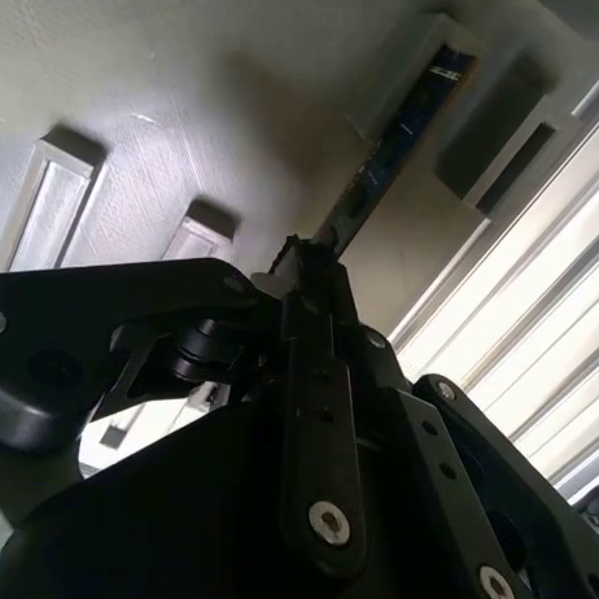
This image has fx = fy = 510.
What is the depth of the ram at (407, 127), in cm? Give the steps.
Physical span ≈ 6.2 cm
Opposite edges: (326, 245), (460, 51)
Span in the image = sqrt((460 - 326)^2 + (245 - 51)^2) = 236 px
Depth = focal length * physical span / span in the image = 510 * 6.2 / 236 = 13.4 cm
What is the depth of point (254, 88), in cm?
15.2
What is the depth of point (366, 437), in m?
0.094
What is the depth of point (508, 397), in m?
0.226
